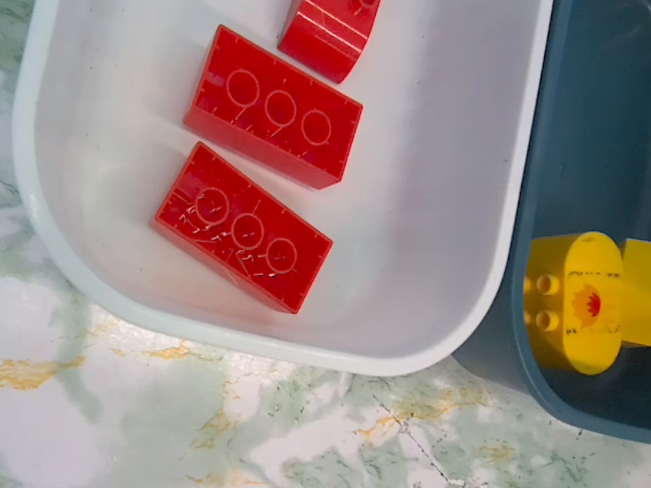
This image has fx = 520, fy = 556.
The red lego brick @ (x=220, y=214) has a width of 0.033 meters.
The longest measurement of the red lego brick @ (x=220, y=214) is around 0.064 meters.
The depth at the red lego brick @ (x=220, y=214) is 0.194 meters.
